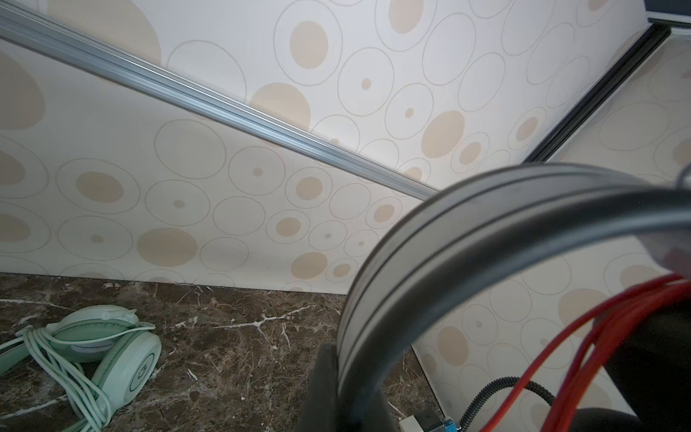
Query: Farther one, the spot at (174, 34) or the spot at (438, 171)?
Result: The spot at (438, 171)
Query: Check which of the spot at (77, 84) and the spot at (447, 73) is farther from the camera.
Result: The spot at (447, 73)
Query: The spot at (261, 31) — depth? No need to be exact. Don't use digits.
Result: Thirty-five centimetres
Query: Which is farther out, the spot at (311, 353) or the spot at (88, 111)?
Result: The spot at (311, 353)
